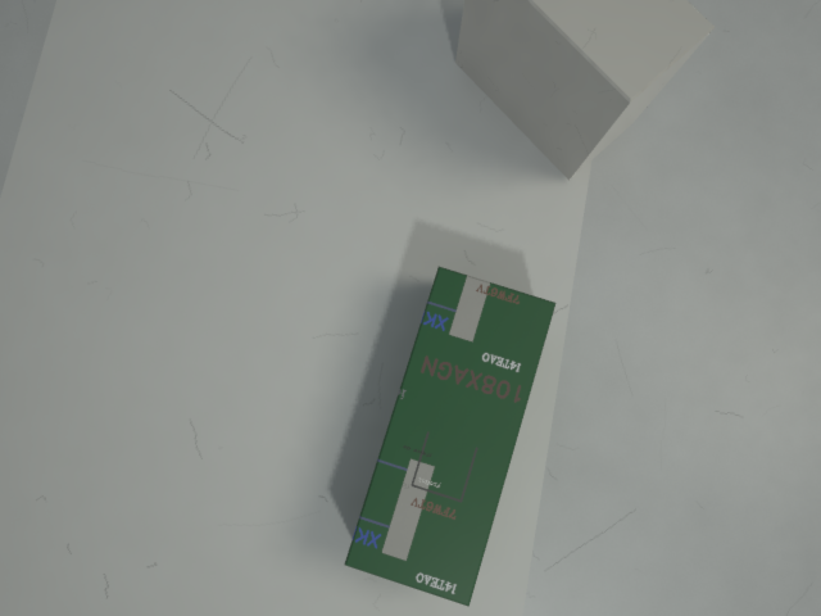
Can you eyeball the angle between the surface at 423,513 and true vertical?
90°.
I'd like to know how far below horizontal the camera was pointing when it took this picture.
83°.
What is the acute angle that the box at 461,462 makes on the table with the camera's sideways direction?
72°.
